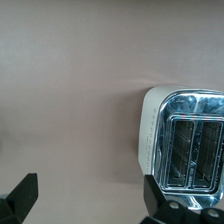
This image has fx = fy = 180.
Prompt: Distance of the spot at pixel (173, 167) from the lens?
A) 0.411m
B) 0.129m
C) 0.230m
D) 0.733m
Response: A) 0.411m

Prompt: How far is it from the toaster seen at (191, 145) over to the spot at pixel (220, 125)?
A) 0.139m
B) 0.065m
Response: B) 0.065m

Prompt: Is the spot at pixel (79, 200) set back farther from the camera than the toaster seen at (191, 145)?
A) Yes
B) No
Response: A) Yes

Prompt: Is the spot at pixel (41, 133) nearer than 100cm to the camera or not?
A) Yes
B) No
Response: A) Yes

